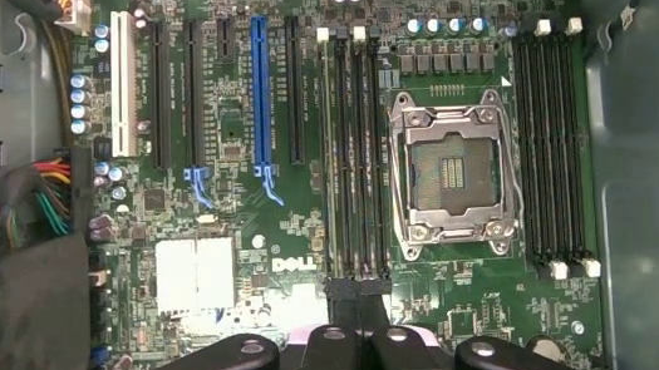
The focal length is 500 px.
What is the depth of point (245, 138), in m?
0.301
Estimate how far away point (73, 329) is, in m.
0.250
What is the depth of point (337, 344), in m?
0.095
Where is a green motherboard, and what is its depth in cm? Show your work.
Location: (219, 241)
Edges: (96, 179), (521, 147)
Span in pixels = √((521 − 96)² + (179 − 147)²) = 426 px
True span ≈ 25.8 cm
Distance from the camera = focal length × true span ÷ span in pixels = 500 × 25.8 ÷ 426 = 30.3 cm
